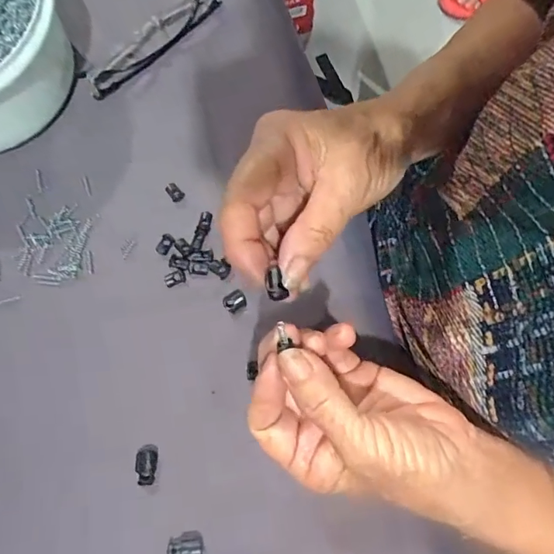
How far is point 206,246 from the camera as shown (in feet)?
1.113

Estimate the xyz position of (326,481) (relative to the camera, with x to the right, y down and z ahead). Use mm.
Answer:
(24, 101, 235)

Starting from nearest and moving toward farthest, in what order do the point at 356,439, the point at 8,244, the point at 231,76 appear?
the point at 356,439 → the point at 8,244 → the point at 231,76

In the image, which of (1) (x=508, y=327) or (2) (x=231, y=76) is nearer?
(1) (x=508, y=327)

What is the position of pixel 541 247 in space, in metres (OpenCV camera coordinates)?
(0.132, -0.015, 0.238)

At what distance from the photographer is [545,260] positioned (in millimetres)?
236

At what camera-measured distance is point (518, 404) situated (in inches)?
9.17

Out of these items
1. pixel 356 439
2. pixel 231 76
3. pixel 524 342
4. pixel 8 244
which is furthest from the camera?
pixel 231 76

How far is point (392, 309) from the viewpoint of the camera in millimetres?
361

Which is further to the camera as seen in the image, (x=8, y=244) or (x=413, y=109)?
(x=8, y=244)

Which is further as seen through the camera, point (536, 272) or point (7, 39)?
point (7, 39)

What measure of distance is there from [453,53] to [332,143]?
123 mm

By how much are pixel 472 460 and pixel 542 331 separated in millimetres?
70

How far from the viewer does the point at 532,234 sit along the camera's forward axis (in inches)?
9.51

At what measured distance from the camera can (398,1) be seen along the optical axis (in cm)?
104.4

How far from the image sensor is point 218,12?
1.278ft

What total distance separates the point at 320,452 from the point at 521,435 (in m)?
0.100

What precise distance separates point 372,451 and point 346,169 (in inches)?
5.01

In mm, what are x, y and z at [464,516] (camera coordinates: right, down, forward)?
(87, 111, 221)

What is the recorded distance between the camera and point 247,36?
400 millimetres

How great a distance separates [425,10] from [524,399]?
1113mm

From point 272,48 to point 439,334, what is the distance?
0.278m

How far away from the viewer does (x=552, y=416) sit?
8.43 inches
